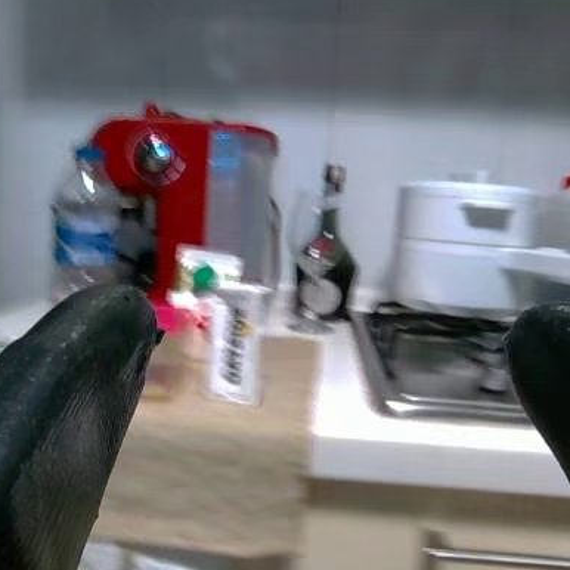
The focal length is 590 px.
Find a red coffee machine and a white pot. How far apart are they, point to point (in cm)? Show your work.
Red coffee machine: at (194, 177), depth ≈ 78.6 cm
White pot: at (440, 211), depth ≈ 78.0 cm
Offset in the image plane ≈ 33.0 cm
Depth offset = 78.6 − 78.0 = 0.6 cm
Distance = √(offset in the image plane² + depth offset²) = √(33.0² + 0.6²) = 33.0 cm
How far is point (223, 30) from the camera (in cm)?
97.5
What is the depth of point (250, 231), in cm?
82.7
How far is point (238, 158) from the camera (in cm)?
79.4
